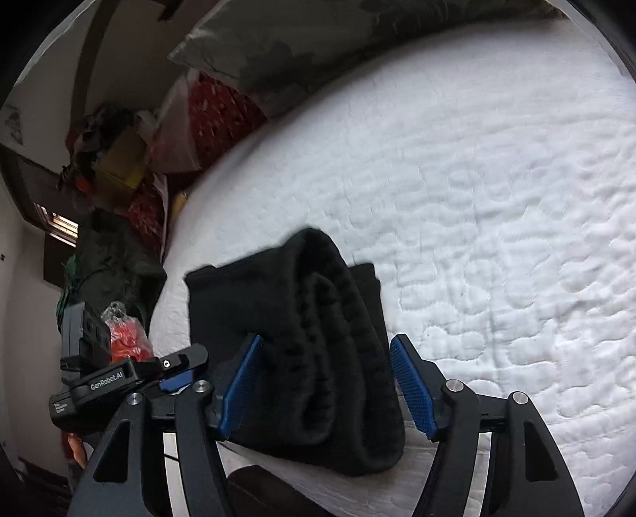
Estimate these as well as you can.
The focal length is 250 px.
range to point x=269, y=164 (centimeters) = 30.4
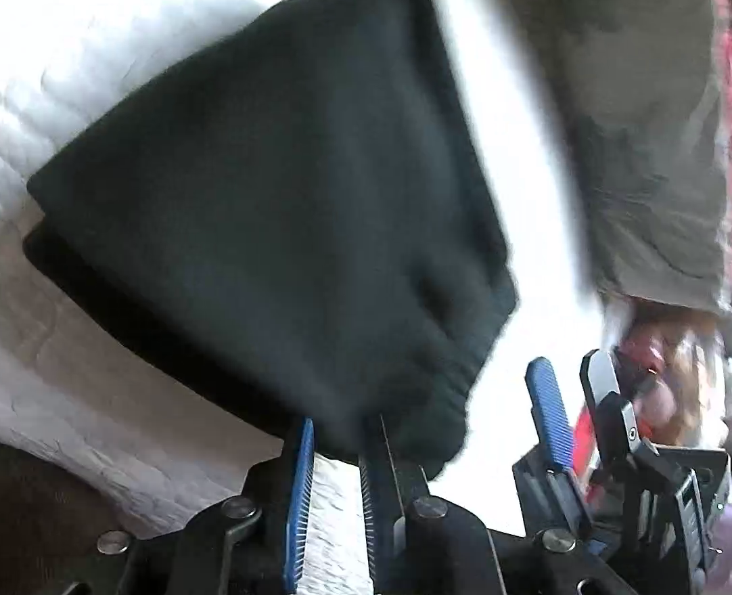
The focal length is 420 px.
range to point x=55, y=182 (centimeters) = 10.6
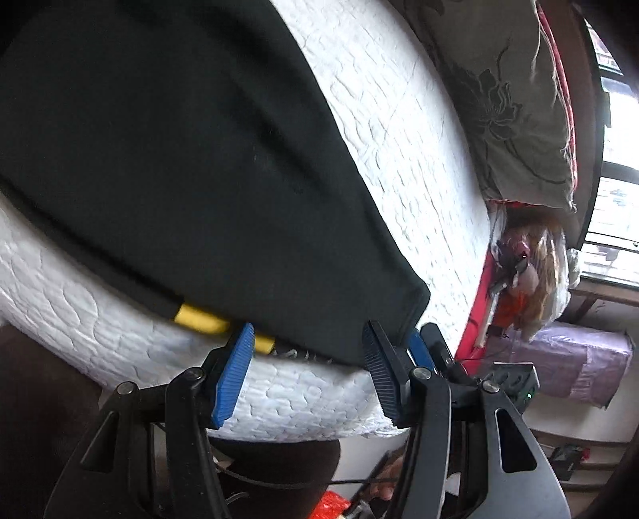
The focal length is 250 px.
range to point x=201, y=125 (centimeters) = 9.1
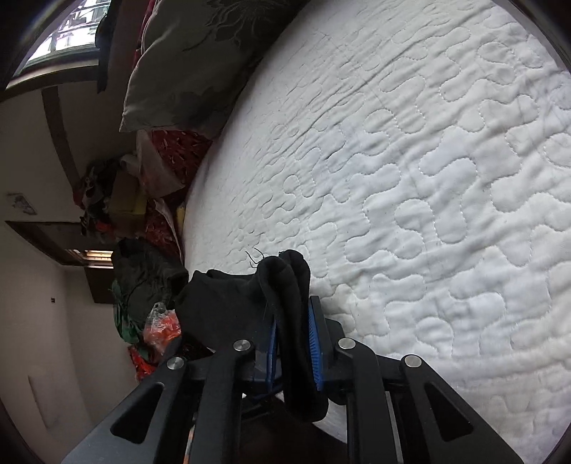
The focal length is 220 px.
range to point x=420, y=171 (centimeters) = 9.6
